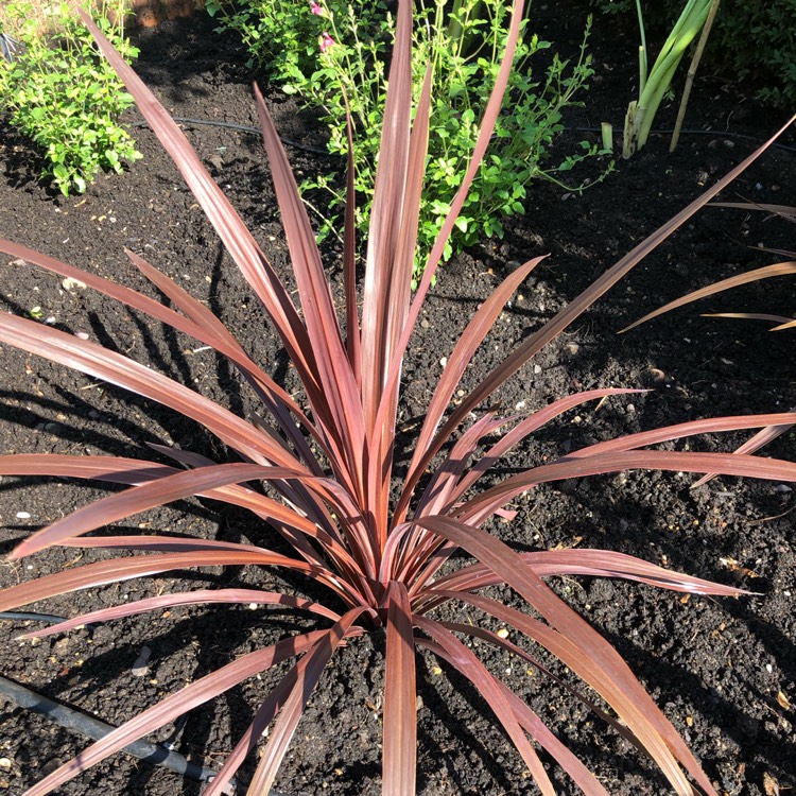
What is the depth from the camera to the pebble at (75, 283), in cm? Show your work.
Edge pixels: (62, 286), (86, 284)
Actual span across the view ≈ 7.1 cm
Span in pixels = √((86 − 62)² + (286 − 284)²) = 24 px
Focal length ≈ 710 px
Distance = focal length × actual span ÷ span in pixels = 710 × 7.1 ÷ 24 = 210.0 cm
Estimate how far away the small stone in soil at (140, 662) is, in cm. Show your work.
Edge pixels: (149, 648), (135, 677)
Actual span across the view ≈ 6.4 cm
Span in pixels = √((149 − 135)² + (677 − 648)²) = 32 px
Distance = focal length × actual span ÷ span in pixels = 710 × 6.4 ÷ 32 = 142.0 cm
